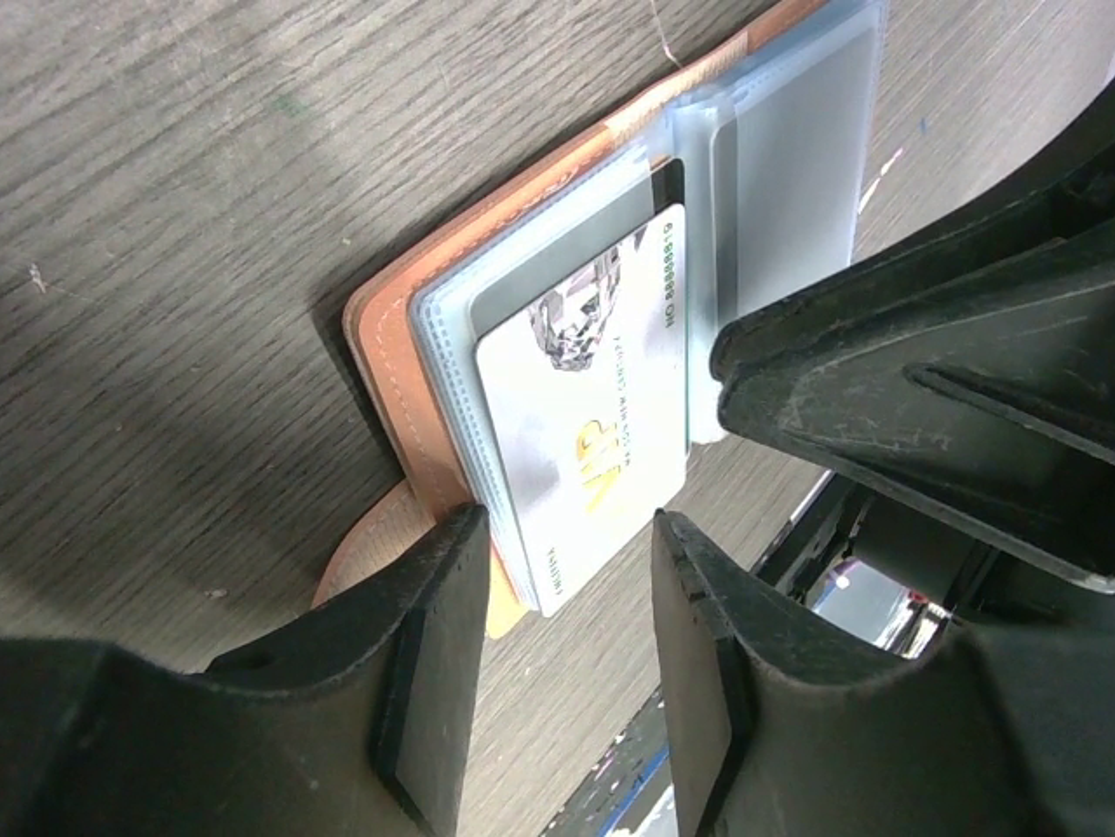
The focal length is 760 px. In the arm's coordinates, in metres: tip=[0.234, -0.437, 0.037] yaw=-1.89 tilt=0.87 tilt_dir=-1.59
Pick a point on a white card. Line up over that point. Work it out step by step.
White card: pixel (589, 408)
Where the gripper would land: (541, 498)
Error right in the image ≈ 0.014 m
Error up in the image ≈ 0.016 m
Image right, in the arm's axes = (cos(yaw), sin(yaw)) = (cos(-1.89), sin(-1.89)) = (-0.314, -0.949)
Image up, in the arm's axes = (-sin(yaw), cos(yaw)) = (0.949, -0.314)
Move = error right * image right + error up * image up = 0.014 * (-0.314, -0.949) + 0.016 * (0.949, -0.314) = (0.011, -0.018) m
New position = tip + move = (0.234, -0.437) + (0.011, -0.018) = (0.245, -0.455) m
Distance to move = sqrt(0.011^2 + (-0.018)^2) = 0.021 m
Already lined up (within 0.02 m)? 0.021 >= 0.02, so no
